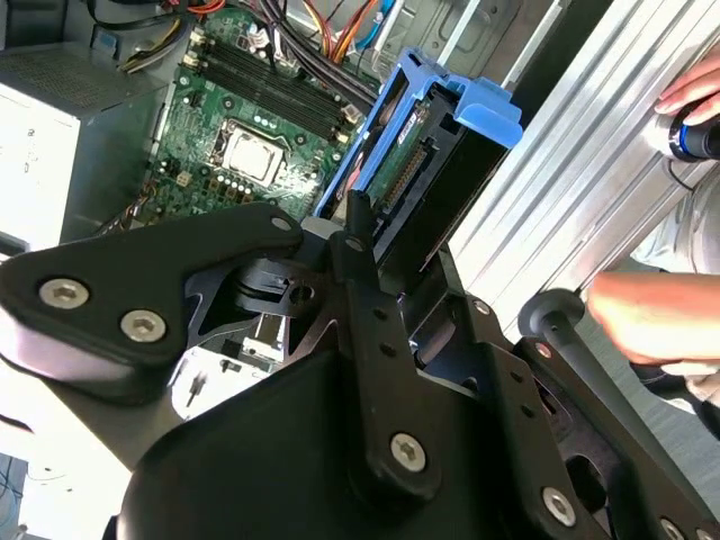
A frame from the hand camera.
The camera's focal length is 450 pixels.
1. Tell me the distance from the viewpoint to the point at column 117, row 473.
Approximately 6.1cm.
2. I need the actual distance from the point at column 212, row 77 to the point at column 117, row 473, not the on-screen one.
Approximately 41.0cm.
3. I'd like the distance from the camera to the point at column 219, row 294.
Approximately 10.4cm.
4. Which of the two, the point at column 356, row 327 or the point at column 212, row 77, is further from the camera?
The point at column 212, row 77.
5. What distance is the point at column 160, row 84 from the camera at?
Approximately 41.1cm.
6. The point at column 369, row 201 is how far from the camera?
Approximately 14.8cm.
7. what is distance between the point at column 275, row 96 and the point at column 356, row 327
Approximately 37.5cm.
